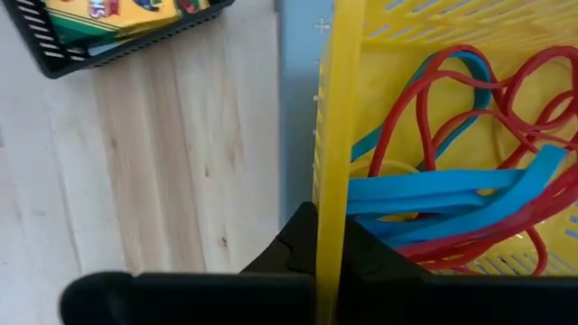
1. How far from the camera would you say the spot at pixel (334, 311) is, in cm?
6.9 cm
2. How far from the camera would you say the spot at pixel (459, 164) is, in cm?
15.9 cm
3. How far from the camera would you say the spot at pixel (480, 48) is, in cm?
14.9 cm
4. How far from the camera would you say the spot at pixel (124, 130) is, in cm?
27.9 cm
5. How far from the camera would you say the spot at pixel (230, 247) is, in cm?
30.6 cm
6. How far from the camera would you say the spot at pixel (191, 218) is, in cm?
29.8 cm
